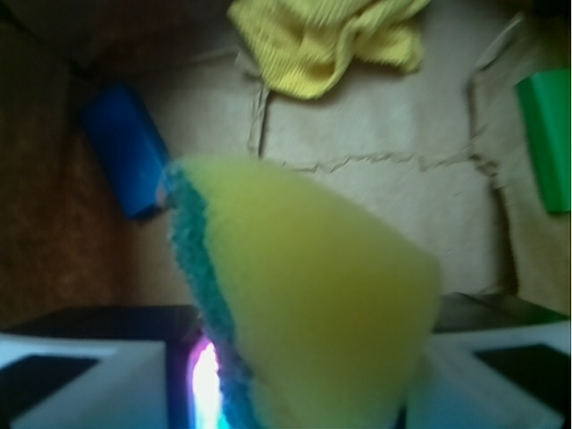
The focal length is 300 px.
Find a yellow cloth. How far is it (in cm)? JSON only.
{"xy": [331, 39], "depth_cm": 11.7}
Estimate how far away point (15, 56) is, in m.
0.101
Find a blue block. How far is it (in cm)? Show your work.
Position in the image: (125, 161)
Endpoints: (101, 93), (159, 209)
Size in the image = sqrt((159 - 101)^2 + (209 - 93)^2) = 130 px
True size: about 6.6 cm
Depth = focal length * true size / size in the image = 300 * 6.6 / 130 = 15.2 cm
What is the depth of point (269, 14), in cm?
11.9
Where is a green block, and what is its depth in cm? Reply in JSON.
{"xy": [544, 138], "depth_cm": 12.0}
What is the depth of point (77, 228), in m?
0.149
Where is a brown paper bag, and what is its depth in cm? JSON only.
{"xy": [375, 135], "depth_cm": 14.2}
